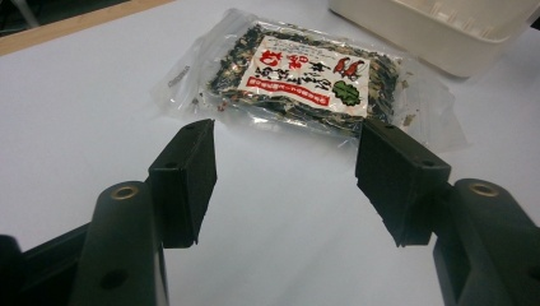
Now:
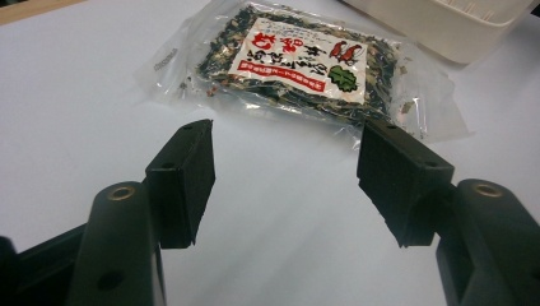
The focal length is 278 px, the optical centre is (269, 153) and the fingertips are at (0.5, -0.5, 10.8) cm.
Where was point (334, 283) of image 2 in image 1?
[337, 287]
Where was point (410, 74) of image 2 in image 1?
[412, 88]
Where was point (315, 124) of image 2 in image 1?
[320, 137]
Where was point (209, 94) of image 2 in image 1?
[219, 109]
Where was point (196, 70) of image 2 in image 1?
[207, 86]
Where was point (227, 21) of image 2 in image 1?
[236, 39]
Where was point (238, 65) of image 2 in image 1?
[247, 81]
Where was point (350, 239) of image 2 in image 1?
[353, 245]
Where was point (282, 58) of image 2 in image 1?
[288, 74]
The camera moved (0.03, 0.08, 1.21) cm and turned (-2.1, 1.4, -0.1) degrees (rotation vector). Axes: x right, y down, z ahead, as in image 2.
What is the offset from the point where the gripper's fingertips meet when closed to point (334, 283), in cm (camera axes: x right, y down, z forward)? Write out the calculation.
Same point in image 1: (337, 287)
Lens distortion: small
Without the rotation = (337, 287) rotated by (2.1, -1.4, 0.1) degrees = (329, 274)
Disparity in y = 274 − 283 = -9 px, too small to triangulate
Estimated depth ≈ 16.3 cm
Right of the camera = (x − centre x) × depth / focal length = (334 − 269) × 16.3 / 278 = 3.8 cm
Down from the camera = (y − centre y) × depth / focal length = (283 − 153) × 16.3 / 278 = 7.6 cm
From the fingertips = (right, down, depth) − fingertips = (3.8, 7.6, 16.3) − (0.5, -0.5, 10.8) = (3.3, 8.1, 5.5) cm
Would the fingertips close on that exact spot? no
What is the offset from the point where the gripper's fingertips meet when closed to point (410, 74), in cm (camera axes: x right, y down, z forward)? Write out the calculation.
Same point in image 1: (412, 88)
Lens distortion: small
Without the rotation = (412, 88) rotated by (2.1, -1.4, 0.1) degrees = (405, 78)
Disparity in x = 405 − 410 = -5 px, too small to triangulate
Estimated depth ≈ 26.7 cm
Right of the camera ≈ 13.7 cm
Down from the camera ≈ -7.7 cm
From the fingertips = (right, down, depth) − fingertips = (13.7, -7.7, 26.7) − (0.5, -0.5, 10.8) = (13.2, -7.2, 15.9) cm
Would the fingertips close on that exact spot? no
